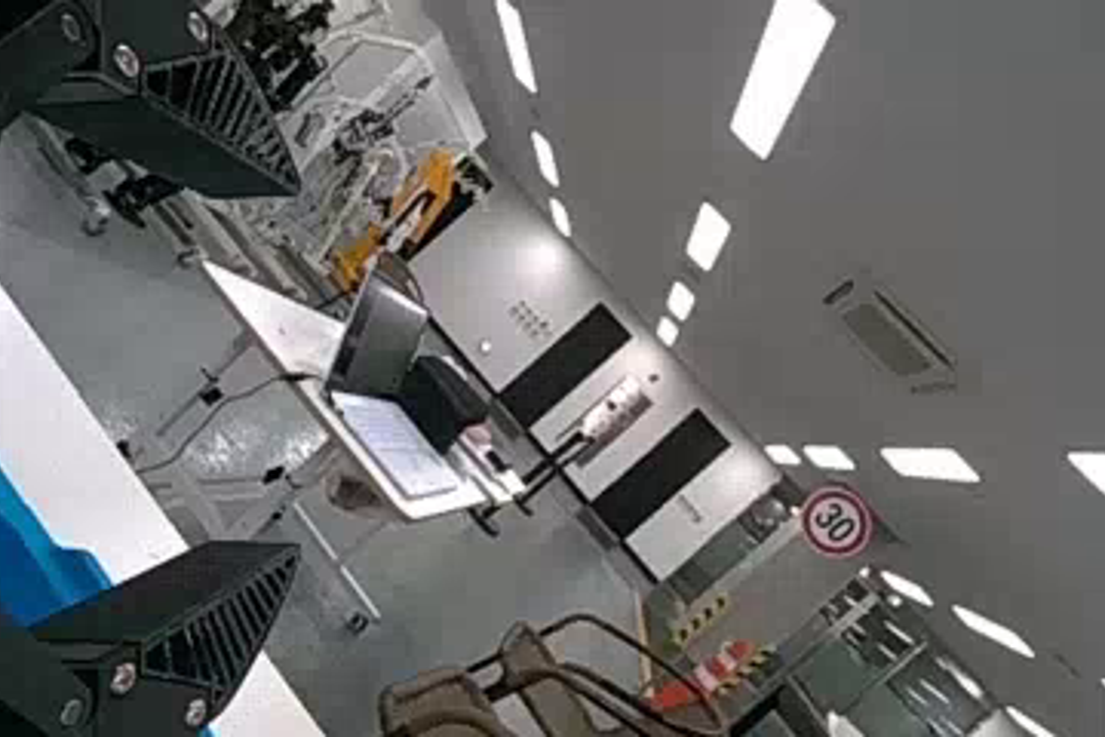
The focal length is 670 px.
**Question:** Along the viewing direction, how far away is the square vent seen at (x=891, y=336) (feet)?
**Answer:** 12.8 feet.

**Question:** Width of the round sign seen at (x=836, y=514) greater than 0.94 feet? Write 1 for yes and 0 for no.
**Answer:** 1

**Question:** which is deeper the round sign seen at (x=836, y=514) or the laptop seen at (x=391, y=317)
**Answer:** The round sign.

